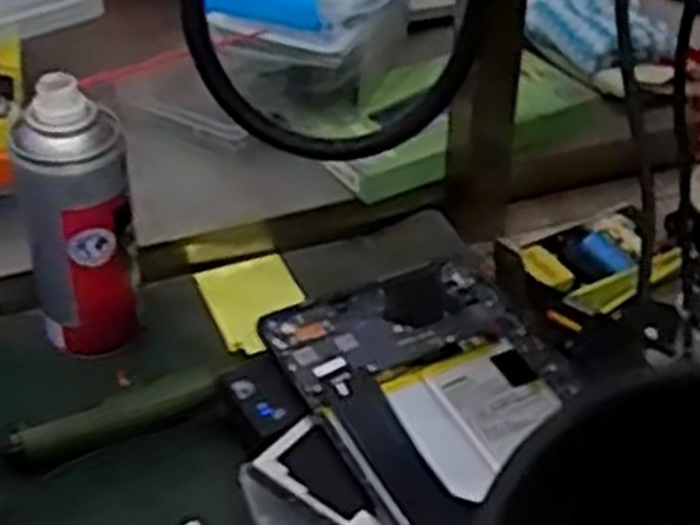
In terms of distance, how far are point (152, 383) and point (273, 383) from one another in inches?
2.40

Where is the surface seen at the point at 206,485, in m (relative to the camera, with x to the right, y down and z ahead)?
(-0.067, 0.105, 0.523)

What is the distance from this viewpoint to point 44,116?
1.703 feet

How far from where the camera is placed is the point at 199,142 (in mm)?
699

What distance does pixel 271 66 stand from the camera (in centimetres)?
68.2

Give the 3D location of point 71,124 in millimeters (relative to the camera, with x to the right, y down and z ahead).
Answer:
(-128, -64, 520)

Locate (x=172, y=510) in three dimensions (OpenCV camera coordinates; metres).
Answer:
(-0.081, 0.115, 0.516)

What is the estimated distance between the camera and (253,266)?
659mm

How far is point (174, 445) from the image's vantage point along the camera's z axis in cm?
53.6

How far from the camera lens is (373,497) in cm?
48.2

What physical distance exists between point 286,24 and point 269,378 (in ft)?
0.72

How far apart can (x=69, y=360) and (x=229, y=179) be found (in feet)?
0.47

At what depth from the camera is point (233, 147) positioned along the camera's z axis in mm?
696

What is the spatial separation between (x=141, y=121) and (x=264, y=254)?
126mm

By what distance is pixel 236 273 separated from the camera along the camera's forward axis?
656 mm

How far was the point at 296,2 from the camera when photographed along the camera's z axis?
623 mm

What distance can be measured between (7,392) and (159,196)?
13.7 cm

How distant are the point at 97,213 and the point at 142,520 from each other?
0.483 ft
